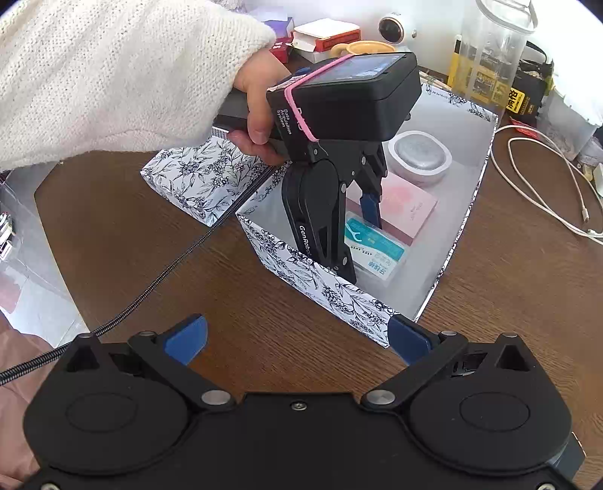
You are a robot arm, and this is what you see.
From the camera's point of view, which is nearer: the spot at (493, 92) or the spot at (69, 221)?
The spot at (493, 92) is closer to the camera.

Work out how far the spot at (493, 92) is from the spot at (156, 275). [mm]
511mm

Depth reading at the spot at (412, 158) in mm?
Its depth is about 308mm.

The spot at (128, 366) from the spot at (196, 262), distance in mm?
About 259mm.

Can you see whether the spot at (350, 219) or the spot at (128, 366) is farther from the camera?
I think the spot at (350, 219).

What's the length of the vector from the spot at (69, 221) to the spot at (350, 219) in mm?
The distance is about 529mm.

